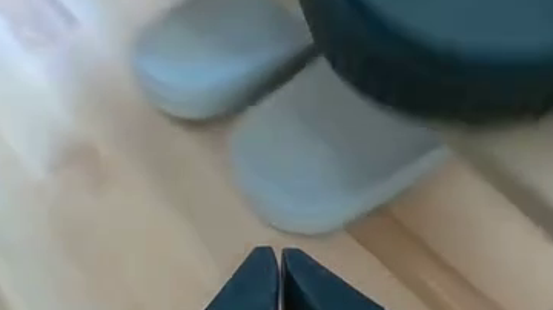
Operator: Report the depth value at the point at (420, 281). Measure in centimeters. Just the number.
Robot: 25
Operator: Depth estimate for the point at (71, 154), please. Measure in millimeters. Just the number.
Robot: 297
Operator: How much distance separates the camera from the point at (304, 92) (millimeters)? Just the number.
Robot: 276
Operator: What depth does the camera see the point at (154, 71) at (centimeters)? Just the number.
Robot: 29
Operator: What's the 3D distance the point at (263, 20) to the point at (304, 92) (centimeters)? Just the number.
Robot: 6
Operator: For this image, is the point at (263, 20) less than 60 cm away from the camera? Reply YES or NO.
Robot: YES
